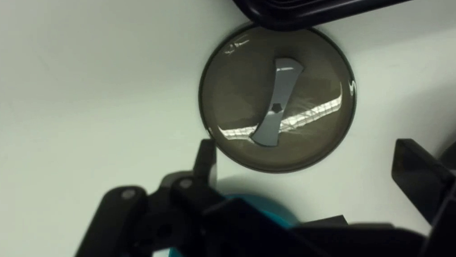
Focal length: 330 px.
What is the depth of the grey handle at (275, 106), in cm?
24.7
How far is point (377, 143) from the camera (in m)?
0.247
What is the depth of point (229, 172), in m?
0.261
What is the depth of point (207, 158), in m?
0.135
